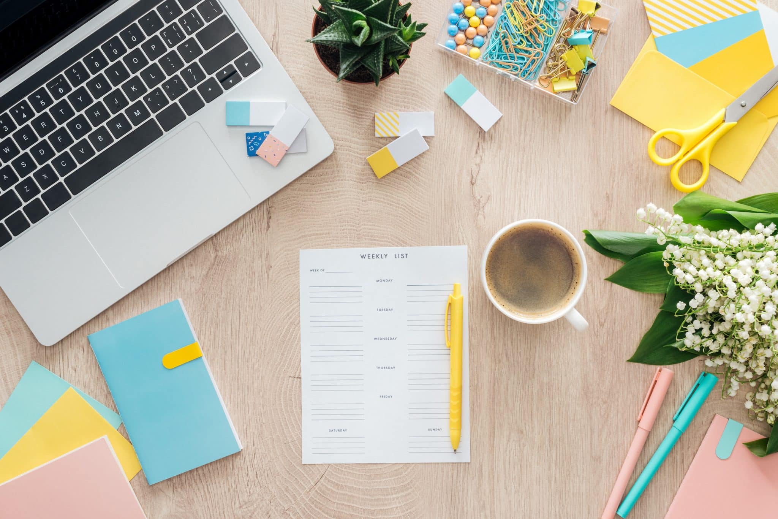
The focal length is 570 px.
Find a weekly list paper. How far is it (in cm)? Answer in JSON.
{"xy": [379, 355], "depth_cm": 51.0}
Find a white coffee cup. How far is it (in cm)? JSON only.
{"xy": [562, 310], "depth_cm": 46.7}
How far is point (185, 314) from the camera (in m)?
0.510
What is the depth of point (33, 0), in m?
0.459
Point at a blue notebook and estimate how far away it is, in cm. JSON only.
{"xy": [165, 391], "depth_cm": 50.7}
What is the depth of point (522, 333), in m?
0.508
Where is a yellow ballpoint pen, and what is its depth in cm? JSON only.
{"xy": [456, 363], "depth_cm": 49.7}
